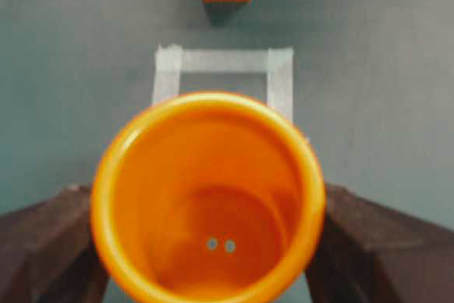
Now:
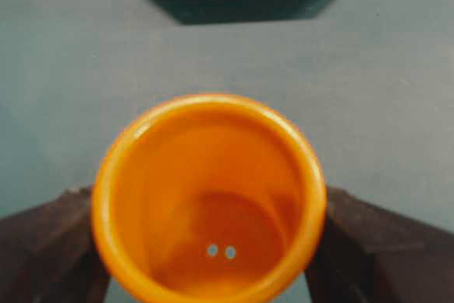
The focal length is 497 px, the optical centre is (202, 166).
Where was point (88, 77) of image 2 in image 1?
out of view
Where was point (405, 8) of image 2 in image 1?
out of view
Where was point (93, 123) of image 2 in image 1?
out of view
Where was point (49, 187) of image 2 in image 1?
out of view
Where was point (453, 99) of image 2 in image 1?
out of view
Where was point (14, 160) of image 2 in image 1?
out of view
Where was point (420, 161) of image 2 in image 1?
out of view
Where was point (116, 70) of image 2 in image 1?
out of view
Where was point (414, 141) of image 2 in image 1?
out of view
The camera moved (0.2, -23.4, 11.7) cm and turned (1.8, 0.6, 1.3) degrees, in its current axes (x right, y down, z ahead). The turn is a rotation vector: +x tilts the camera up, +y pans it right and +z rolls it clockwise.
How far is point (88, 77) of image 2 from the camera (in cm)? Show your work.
In image 1: out of view, so can't triangulate
Depth ≈ 17.0 cm
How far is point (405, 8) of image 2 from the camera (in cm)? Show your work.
In image 1: out of view, so can't triangulate
Depth ≈ 16.6 cm
